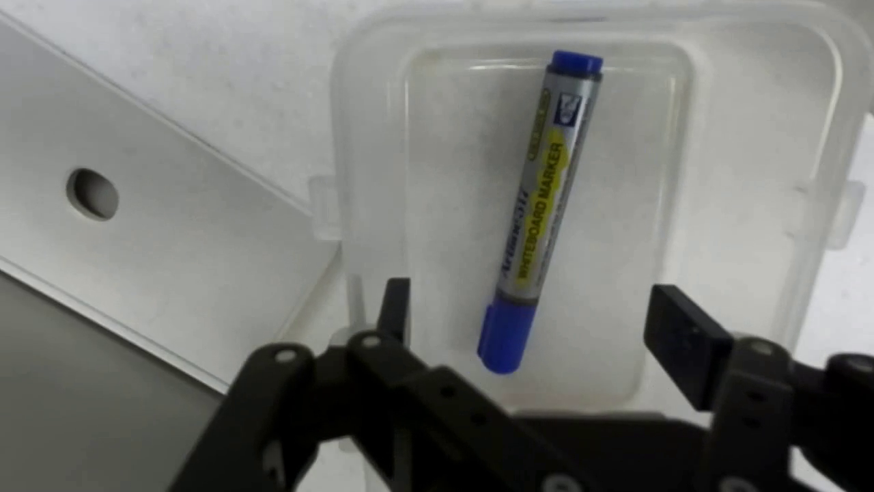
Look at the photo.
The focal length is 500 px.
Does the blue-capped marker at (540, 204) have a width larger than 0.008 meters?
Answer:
Yes
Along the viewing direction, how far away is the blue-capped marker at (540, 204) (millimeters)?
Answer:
About 180 millimeters.
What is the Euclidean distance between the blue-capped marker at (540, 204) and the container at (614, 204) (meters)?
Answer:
I get 0.039 meters.
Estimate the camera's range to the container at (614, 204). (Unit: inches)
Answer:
7.9 inches, roughly.
